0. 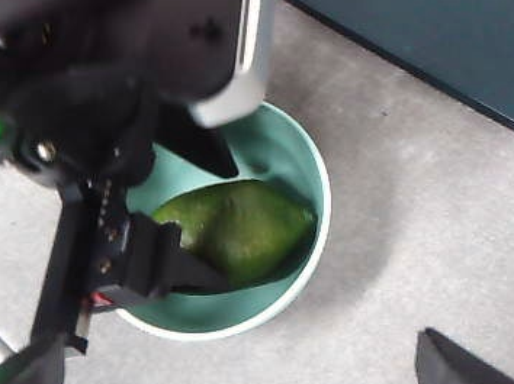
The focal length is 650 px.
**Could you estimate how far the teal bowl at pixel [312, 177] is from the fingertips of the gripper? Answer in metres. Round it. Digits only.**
0.19

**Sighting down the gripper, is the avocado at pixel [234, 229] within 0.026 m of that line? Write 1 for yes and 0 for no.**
0

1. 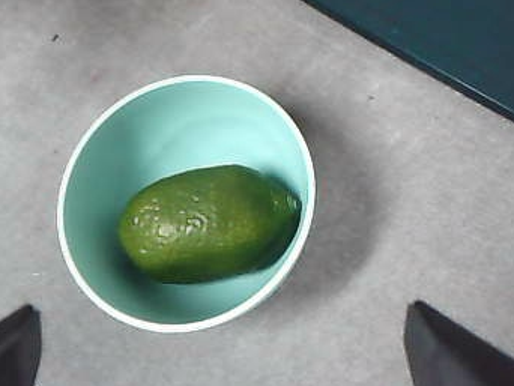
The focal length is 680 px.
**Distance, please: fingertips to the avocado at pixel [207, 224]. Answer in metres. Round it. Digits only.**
0.18

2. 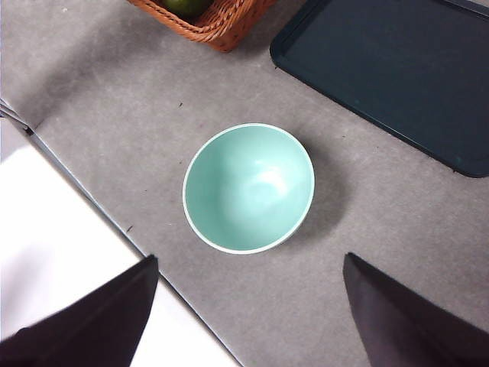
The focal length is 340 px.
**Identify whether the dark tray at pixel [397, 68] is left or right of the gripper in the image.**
right

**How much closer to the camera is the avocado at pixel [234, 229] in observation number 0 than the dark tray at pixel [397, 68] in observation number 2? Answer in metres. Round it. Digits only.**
0.06

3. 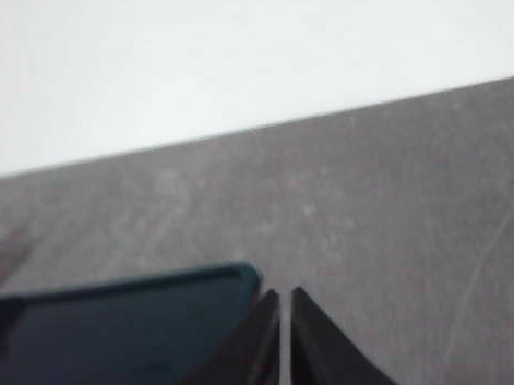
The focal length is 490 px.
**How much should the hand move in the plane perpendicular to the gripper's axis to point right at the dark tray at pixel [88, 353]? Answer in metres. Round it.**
left: 0.14 and down: 0.17

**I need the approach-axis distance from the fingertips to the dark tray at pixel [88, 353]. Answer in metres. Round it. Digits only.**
0.19

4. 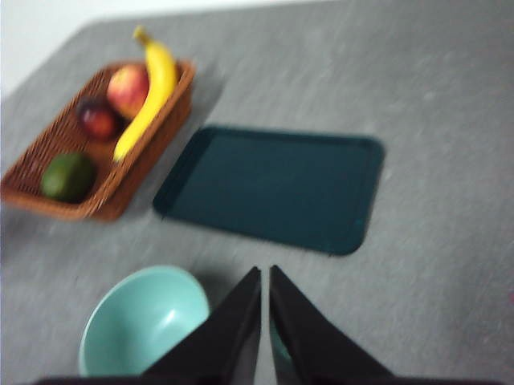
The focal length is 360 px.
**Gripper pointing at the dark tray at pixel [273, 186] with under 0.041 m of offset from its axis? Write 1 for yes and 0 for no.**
0

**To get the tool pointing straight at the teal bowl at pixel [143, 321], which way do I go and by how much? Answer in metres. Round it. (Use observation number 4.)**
left: 0.12 and down: 0.18

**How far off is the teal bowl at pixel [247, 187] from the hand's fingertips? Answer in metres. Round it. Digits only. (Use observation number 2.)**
0.23

